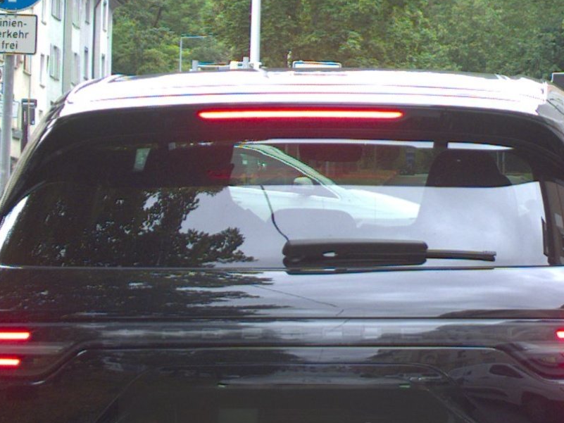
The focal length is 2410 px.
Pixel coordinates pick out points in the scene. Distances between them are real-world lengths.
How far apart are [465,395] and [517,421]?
0.42 feet

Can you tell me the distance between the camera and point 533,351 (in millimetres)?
4949

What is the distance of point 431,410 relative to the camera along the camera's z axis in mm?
4854

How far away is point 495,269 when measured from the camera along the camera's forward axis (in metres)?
5.04

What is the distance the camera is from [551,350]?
16.2 ft

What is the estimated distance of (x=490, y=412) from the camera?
4938mm

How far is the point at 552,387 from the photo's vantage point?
4.90 m

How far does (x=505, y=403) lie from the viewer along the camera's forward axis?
4918mm

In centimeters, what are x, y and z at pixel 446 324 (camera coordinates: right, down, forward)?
(33, 22, 485)

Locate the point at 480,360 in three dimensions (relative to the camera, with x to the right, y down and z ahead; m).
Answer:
(0.41, 0.30, 4.95)

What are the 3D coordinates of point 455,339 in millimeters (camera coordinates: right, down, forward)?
(359, 263, 4977)

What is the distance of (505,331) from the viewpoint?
488 cm

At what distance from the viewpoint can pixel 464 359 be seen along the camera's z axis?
4.87 m
